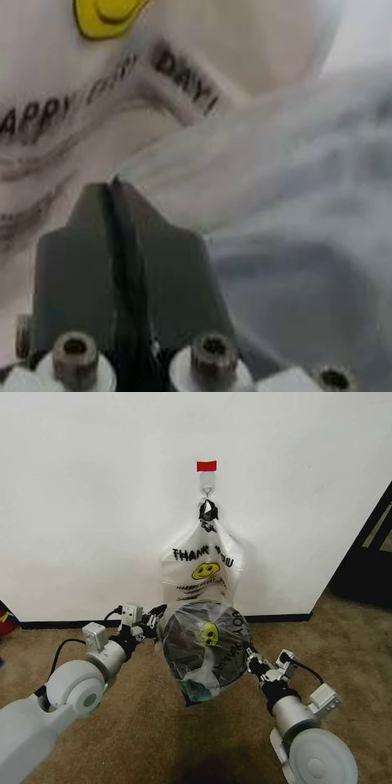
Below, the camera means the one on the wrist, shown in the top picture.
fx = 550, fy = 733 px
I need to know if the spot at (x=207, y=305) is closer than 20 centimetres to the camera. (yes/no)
yes
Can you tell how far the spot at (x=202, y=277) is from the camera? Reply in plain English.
Roughly 11.0 centimetres from the viewpoint.
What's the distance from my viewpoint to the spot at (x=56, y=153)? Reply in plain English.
33.7 centimetres from the camera.
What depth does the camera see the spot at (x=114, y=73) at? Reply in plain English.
The spot at (x=114, y=73) sits about 36.3 centimetres away.
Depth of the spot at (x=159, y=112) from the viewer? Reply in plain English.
Estimated at 42.0 centimetres.
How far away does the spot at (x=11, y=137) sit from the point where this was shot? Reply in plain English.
That's 29.5 centimetres.
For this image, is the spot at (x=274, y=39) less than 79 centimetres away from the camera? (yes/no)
yes
